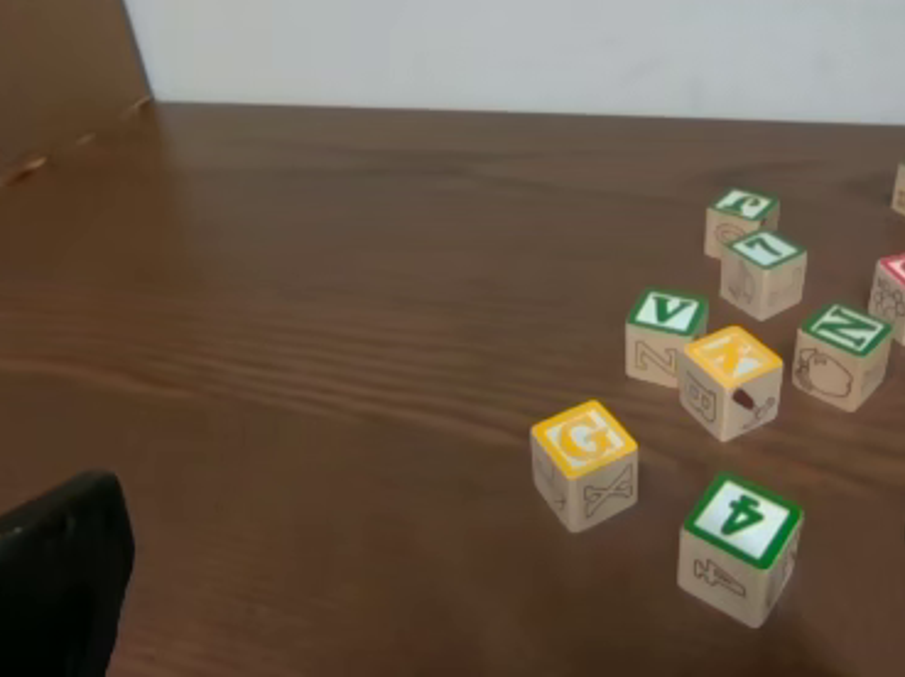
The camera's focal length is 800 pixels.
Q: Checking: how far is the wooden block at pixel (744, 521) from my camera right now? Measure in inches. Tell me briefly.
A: In camera coordinates, the wooden block at pixel (744, 521) has a depth of 10.1 in.
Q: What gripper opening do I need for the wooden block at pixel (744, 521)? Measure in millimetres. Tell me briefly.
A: For the wooden block at pixel (744, 521), the width is 37 mm.
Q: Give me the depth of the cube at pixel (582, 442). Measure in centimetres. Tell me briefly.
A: The cube at pixel (582, 442) sits 29.0 cm from the camera.
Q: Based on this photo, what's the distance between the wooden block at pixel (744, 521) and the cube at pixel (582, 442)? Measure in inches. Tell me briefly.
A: The wooden block at pixel (744, 521) and the cube at pixel (582, 442) are 2.5 in apart.
